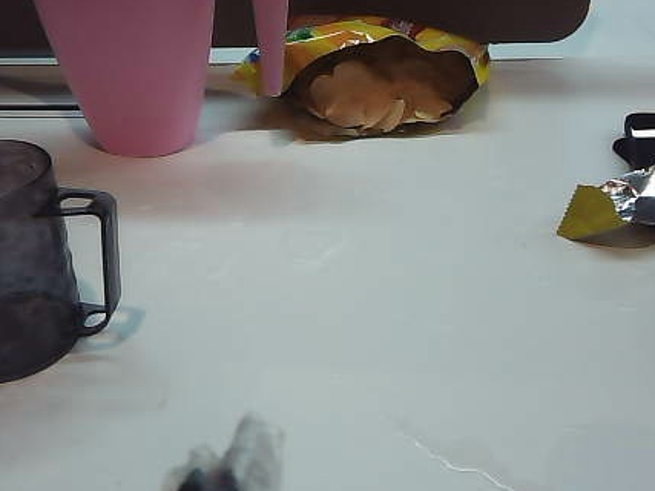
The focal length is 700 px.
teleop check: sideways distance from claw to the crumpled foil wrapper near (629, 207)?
The off-center distance of the crumpled foil wrapper near (629, 207) from the gripper centerline is 8 inches to the right.
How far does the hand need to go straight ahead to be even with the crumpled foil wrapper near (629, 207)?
In the pointing direction, the distance still to close between the jaws and the crumpled foil wrapper near (629, 207) is 12 inches.
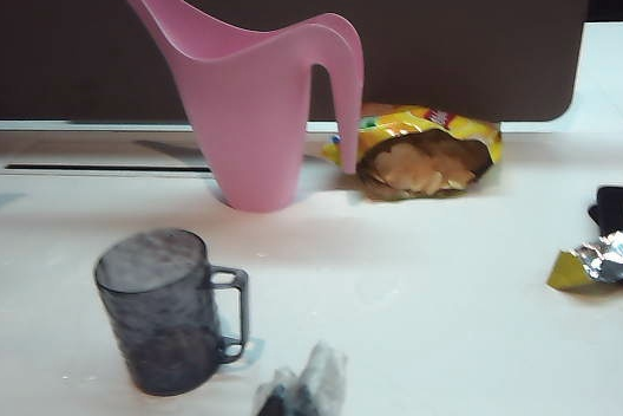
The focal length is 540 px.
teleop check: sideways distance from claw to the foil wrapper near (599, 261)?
The off-center distance of the foil wrapper near (599, 261) from the gripper centerline is 9 inches to the right.
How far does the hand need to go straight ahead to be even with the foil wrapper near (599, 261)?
In the pointing direction, the distance still to close between the jaws and the foil wrapper near (599, 261) is 12 inches.
